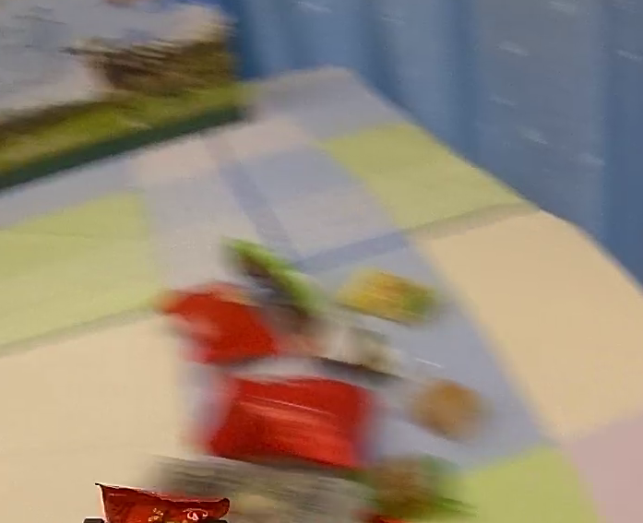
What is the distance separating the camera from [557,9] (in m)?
0.741

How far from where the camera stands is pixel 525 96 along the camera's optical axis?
808 millimetres

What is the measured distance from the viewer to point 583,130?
0.810 meters

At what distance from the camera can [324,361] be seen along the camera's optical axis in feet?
1.073

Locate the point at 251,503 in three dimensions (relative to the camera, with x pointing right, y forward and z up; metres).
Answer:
(-0.023, 0.232, -0.084)

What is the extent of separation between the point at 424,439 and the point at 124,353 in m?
0.166

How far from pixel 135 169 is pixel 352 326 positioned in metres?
0.325

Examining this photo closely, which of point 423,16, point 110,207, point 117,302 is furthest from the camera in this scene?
point 423,16

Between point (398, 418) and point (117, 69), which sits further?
point (117, 69)

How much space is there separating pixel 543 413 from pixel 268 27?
23.65 inches

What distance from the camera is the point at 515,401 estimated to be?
0.948ft

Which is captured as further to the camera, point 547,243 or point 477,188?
point 477,188

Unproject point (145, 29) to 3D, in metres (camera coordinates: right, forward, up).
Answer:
(-0.141, 0.559, 0.203)

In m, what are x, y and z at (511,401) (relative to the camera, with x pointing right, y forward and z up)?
(0.084, 0.289, -0.057)

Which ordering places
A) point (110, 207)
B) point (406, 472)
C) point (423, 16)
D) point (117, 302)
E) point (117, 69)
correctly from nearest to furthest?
point (406, 472), point (117, 302), point (110, 207), point (117, 69), point (423, 16)

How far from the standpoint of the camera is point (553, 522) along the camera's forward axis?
0.233 m

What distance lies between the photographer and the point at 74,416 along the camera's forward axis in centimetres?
31.1

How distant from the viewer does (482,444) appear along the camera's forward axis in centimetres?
27.1

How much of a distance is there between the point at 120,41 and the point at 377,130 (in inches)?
9.00

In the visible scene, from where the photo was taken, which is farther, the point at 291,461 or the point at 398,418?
the point at 398,418

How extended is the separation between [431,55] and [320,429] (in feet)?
2.048

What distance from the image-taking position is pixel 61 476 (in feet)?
0.910

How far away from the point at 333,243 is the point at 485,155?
0.505 meters
